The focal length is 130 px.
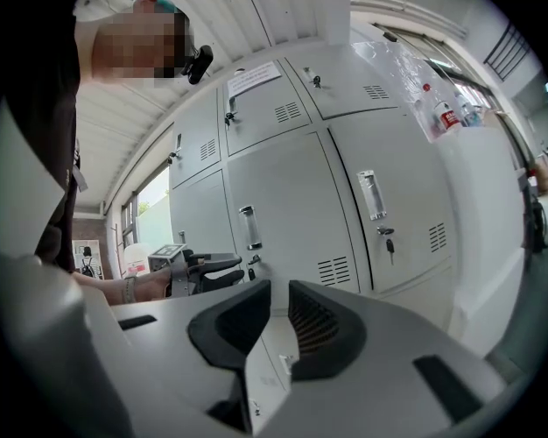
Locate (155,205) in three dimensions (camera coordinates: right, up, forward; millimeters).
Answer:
(-1944, 219, 1747)

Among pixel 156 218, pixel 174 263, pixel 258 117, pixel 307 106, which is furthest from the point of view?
pixel 156 218

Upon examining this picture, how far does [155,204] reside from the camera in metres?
1.744

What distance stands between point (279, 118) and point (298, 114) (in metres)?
0.054

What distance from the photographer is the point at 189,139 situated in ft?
1.453

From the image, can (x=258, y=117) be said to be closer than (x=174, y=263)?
No

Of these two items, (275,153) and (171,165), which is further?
(171,165)

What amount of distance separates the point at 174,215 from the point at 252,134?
40.6 cm

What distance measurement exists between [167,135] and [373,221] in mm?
2197

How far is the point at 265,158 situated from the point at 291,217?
0.566ft

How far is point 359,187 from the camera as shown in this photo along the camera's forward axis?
10.16 inches

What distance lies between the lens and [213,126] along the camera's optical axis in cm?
40.5

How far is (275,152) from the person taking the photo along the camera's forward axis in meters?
0.325

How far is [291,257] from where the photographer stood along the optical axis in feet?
0.992

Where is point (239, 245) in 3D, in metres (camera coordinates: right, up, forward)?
(-0.094, -0.072, 0.349)

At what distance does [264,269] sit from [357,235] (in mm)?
234

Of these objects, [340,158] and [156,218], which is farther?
[156,218]

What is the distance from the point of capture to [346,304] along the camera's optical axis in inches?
2.45

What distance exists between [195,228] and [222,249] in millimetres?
129

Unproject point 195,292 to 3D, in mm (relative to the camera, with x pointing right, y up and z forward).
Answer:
(-149, -139, 212)

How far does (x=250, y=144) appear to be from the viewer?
0.351 meters

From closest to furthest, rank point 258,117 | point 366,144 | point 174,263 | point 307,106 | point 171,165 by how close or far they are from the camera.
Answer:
point 174,263
point 366,144
point 307,106
point 258,117
point 171,165

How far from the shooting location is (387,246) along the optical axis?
0.206 metres
